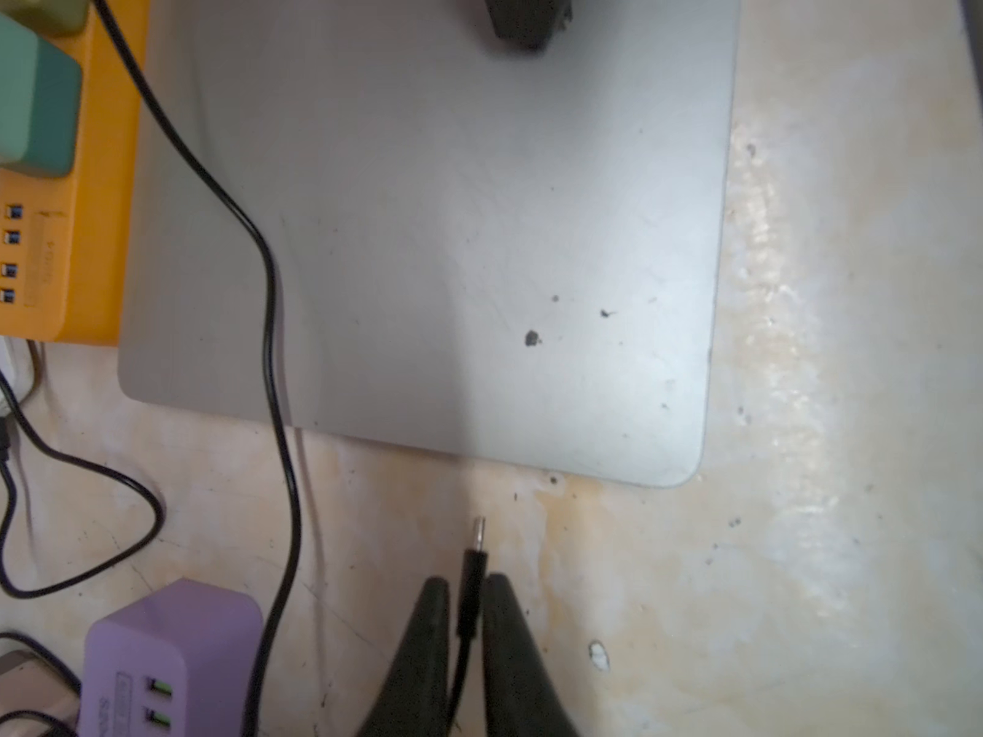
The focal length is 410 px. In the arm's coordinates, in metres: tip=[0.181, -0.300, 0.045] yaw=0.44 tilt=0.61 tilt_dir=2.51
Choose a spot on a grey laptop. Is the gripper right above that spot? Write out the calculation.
Grey laptop: at (441, 223)
Where the gripper would land: (498, 541)
Offset right in the image ≈ -0.012 m
Offset up in the image ≈ 0.091 m
Image right, in the arm's axes = (cos(yaw), sin(yaw)) = (cos(0.44), sin(0.44)) = (0.905, 0.426)
Image up, in the arm's axes = (-sin(yaw), cos(yaw)) = (-0.426, 0.905)
Move = offset right · image right + offset up · image up = -0.012 · (0.905, 0.426) + 0.091 · (-0.426, 0.905) = (-0.050, 0.077) m
New position = tip + move = (0.181, -0.300) + (-0.050, 0.077) = (0.131, -0.223) m
Distance to move = √((-0.050)² + 0.077²) = 0.092 m
Lined up (within 0.02 m)? 0.092 ≥ 0.02, so no
